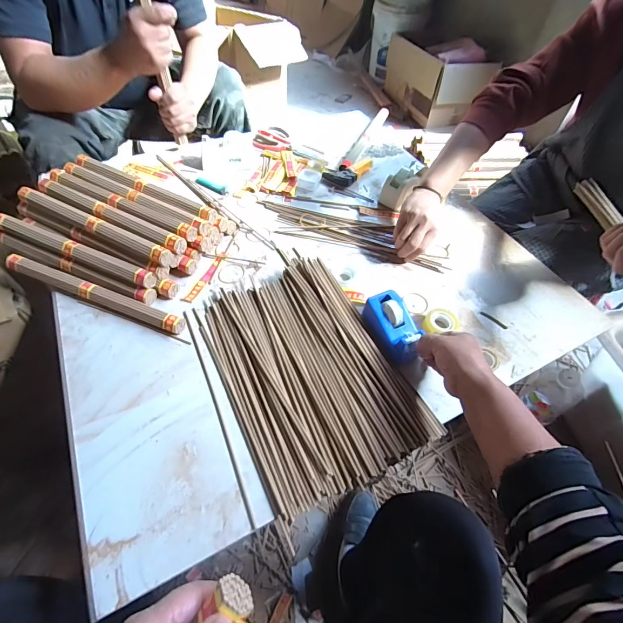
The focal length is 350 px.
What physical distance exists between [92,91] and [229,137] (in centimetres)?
27.5

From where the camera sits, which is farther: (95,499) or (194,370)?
(194,370)

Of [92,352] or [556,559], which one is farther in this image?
[92,352]

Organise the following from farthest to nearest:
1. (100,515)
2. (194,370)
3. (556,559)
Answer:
(194,370)
(100,515)
(556,559)

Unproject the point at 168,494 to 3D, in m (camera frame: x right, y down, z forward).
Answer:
(-0.161, 0.206, 0.398)

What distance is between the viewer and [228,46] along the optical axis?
4.219 ft

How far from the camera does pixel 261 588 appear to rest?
0.69 metres

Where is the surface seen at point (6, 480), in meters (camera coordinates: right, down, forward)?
(-0.658, 0.364, 0.764)

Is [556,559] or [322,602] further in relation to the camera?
[322,602]

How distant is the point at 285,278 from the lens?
1.841 ft

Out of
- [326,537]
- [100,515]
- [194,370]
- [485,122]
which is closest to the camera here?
[100,515]

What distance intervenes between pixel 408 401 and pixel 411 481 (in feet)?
1.48

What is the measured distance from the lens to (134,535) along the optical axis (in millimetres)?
377

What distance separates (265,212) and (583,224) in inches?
25.22

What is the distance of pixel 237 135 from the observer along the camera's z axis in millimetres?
756

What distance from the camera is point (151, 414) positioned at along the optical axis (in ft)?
1.48

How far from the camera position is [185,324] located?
53.2cm

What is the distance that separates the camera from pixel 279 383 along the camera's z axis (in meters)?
0.47

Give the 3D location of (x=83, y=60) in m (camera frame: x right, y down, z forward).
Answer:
(-0.429, -0.473, 0.667)

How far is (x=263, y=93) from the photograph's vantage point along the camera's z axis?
153.5 centimetres

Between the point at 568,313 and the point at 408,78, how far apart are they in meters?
1.70

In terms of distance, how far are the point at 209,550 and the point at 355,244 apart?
50.7 centimetres

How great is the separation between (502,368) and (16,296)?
0.79m
